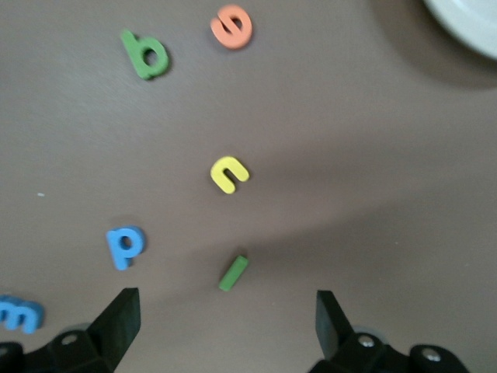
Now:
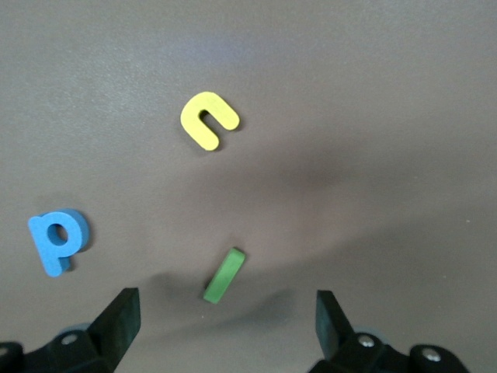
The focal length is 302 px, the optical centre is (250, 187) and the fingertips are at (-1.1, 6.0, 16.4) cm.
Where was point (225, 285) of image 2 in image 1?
[234, 280]
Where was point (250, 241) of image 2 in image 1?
[252, 251]
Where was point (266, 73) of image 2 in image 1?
[267, 144]
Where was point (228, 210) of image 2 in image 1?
[238, 230]
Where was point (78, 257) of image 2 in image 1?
[137, 258]
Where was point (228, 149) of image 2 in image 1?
[240, 191]
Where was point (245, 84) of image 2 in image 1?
[254, 151]
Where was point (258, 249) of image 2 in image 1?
[257, 256]
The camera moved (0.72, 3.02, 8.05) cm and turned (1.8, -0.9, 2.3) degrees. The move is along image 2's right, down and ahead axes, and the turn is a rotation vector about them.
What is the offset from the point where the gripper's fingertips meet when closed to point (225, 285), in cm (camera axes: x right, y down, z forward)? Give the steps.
In image 1: (234, 280)
Lens distortion: small
Without the rotation = (234, 280) rotated by (-1.8, 0.9, -2.3) degrees = (243, 291)
Parallax in x = 243 - 225 = 18 px
Pixels from centre = 243 - 250 = -7 px
Depth = (focal length * move right - pixels from centre * move ahead) / parallax = (302 * 0.72 - (-7) * 8.05) / 18 = (217.44 - (-56.35)) / 18 = 273.79 / 18 = 15.2 cm
Right of the camera = (x - centre x) * depth / focal length = (225 - 250) * 15.2 / 302 = -1.3 cm
Down from the camera = (y - centre y) * depth / focal length = (285 - 187) * 15.2 / 302 = 4.9 cm
From the fingertips = (right, down, depth) - fingertips = (-1.3, 4.9, 15.2) - (-1.1, 6.0, 16.4) = (-0.2, -1.1, -1.2) cm
Would the fingertips close on that exact spot? maybe
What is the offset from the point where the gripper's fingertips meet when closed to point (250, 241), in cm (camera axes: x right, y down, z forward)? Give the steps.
In image 1: (252, 251)
Lens distortion: small
Without the rotation = (252, 251) rotated by (-1.8, 0.9, -2.3) degrees = (260, 261)
Parallax in y = 261 - 241 = 20 px
Pixels from centre = 261 - 187 = 74 px
Depth = (focal length * move down - pixels from centre * move ahead) / parallax = (302 * 3.02 - 74 * 8.05) / 20 = (912.04 - 595.7) / 20 = 316.34 / 20 = 15.8 cm
Right of the camera = (x - centre x) * depth / focal length = (250 - 250) * 15.8 / 302 = 0.0 cm
Down from the camera = (y - centre y) * depth / focal length = (241 - 187) * 15.8 / 302 = 2.8 cm
From the fingertips = (right, down, depth) - fingertips = (0.0, 2.8, 15.8) - (-1.1, 6.0, 16.4) = (1.1, -3.2, -0.6) cm
Would the fingertips close on that exact spot? no
